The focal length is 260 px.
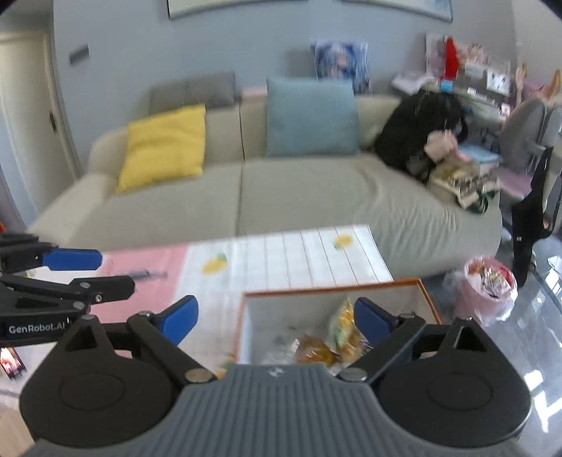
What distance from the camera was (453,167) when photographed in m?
0.85

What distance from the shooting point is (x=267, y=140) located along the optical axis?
118.2 cm

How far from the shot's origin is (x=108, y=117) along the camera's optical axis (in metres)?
1.32

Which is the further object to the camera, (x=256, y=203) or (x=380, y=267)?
(x=256, y=203)

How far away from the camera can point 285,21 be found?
109.8cm

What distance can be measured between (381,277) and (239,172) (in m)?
0.79

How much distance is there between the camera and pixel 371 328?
109mm

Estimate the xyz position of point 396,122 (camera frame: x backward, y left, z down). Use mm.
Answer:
(-987, -517, -499)

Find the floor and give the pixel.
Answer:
(527,345)

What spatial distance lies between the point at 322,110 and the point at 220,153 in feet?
1.80

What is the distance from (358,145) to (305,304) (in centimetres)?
96.7

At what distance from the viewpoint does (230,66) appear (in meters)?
1.24

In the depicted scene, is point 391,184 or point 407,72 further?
point 407,72

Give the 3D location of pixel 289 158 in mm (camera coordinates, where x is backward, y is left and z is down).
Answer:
(-1165, -57, -360)

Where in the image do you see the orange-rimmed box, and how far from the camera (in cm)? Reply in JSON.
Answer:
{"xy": [293, 313], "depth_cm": 43.1}

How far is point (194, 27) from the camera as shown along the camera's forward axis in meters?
1.08

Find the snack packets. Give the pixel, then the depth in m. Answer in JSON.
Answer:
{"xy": [337, 338], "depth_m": 0.359}

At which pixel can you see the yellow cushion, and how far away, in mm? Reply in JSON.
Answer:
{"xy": [163, 148], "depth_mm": 1095}

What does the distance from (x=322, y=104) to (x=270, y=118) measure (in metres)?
0.26

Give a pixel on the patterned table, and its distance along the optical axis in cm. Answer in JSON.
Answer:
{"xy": [299, 257], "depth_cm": 64.3}

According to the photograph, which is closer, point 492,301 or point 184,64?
point 492,301

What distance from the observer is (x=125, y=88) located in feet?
4.06

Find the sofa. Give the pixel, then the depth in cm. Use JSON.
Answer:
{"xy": [299, 197], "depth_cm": 87.3}
